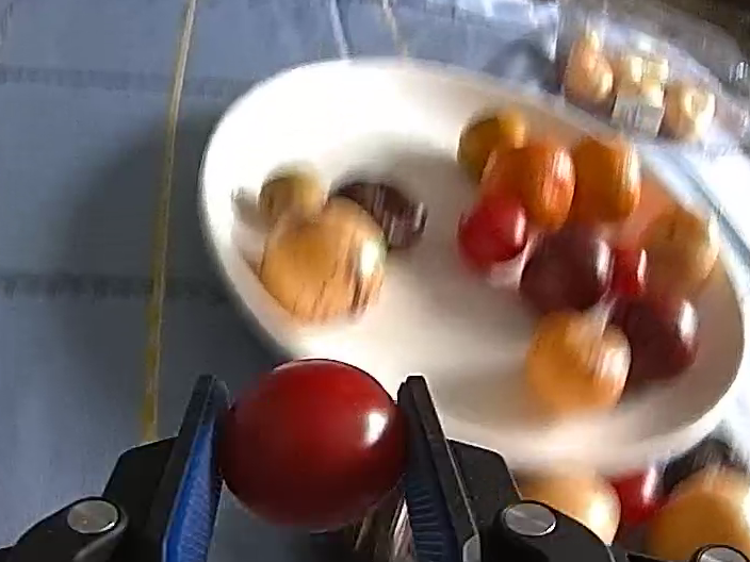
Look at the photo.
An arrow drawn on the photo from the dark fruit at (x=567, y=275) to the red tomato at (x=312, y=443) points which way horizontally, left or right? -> left
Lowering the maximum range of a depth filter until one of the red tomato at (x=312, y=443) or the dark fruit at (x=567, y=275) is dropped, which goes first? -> the dark fruit
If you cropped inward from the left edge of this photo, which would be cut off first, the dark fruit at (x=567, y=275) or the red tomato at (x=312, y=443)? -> the red tomato
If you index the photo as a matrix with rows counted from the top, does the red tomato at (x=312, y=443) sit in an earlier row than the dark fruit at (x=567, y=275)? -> no
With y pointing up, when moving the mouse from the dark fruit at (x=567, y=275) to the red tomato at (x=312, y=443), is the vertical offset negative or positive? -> negative
